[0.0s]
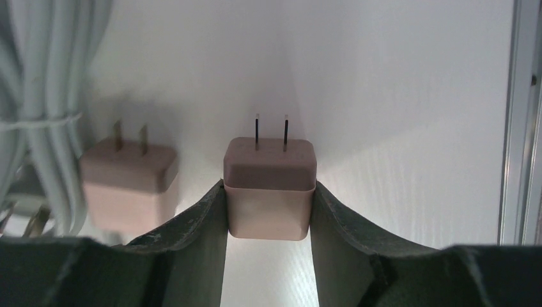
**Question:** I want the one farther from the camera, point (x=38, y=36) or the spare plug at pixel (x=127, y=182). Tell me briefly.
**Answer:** The spare plug at pixel (x=127, y=182) sits farther back.

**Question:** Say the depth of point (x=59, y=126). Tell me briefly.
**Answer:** Somewhere near 12.2 cm.

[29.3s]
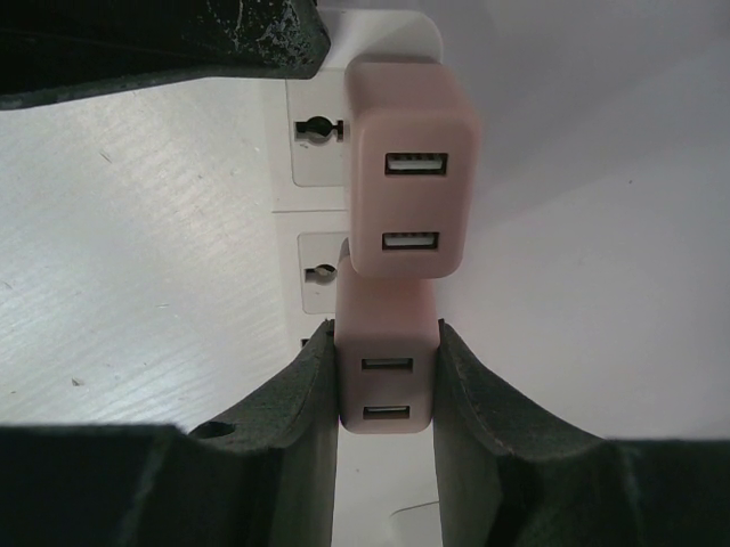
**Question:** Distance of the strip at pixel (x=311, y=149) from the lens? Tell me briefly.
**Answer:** It's roughly 13.9 cm from the lens.

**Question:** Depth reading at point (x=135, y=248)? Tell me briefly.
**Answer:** 19.0 cm or so.

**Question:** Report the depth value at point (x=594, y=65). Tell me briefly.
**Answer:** I'd estimate 16.0 cm.

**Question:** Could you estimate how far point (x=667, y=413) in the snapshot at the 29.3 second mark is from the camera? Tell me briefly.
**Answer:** It's about 28.2 cm away.

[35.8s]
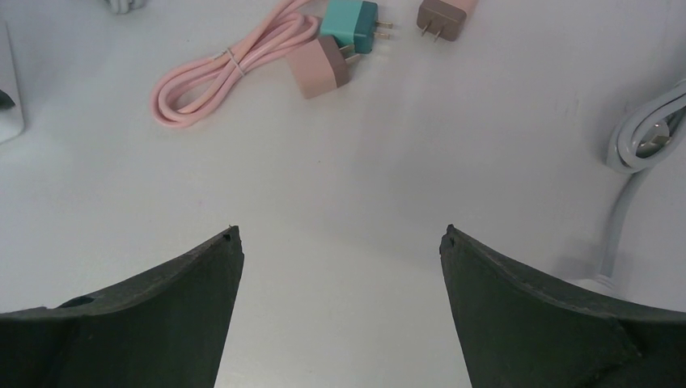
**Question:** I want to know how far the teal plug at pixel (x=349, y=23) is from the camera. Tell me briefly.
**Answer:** 30.7 cm or so.

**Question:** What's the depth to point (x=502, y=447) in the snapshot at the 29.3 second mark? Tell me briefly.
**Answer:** Around 5.9 cm.

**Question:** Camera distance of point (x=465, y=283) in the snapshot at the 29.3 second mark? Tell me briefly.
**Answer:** Depth: 21.2 cm.

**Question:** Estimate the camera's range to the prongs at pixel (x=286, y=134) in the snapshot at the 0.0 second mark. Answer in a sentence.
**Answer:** The camera is 14.3 cm from the prongs at pixel (x=286, y=134) in the snapshot at the 0.0 second mark.

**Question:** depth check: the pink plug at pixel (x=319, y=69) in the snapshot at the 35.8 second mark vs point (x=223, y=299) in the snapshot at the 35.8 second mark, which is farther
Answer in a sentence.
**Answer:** The pink plug at pixel (x=319, y=69) in the snapshot at the 35.8 second mark is the farther one.

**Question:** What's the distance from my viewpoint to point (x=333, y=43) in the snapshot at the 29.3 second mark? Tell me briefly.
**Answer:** Its depth is about 12.3 cm.

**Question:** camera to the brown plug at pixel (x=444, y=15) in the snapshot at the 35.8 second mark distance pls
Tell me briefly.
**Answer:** 30.4 cm.

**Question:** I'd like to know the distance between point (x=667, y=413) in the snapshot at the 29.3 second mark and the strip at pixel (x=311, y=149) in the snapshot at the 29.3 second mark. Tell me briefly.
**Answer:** Somewhere around 27.0 cm.

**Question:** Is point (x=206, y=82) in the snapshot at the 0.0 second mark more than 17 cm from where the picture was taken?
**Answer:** No

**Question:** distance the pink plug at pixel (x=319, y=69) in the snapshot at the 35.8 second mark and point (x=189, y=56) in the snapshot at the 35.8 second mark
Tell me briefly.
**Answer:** The distance is about 14.2 cm.

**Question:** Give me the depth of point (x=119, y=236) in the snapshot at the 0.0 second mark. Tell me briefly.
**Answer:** Close to 17.9 cm.

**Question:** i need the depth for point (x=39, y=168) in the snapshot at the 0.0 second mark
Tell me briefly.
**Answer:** Roughly 12.5 cm from the viewpoint.

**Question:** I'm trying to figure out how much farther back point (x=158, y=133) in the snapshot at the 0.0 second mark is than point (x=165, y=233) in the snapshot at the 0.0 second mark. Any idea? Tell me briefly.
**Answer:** It's 6.7 cm farther away.

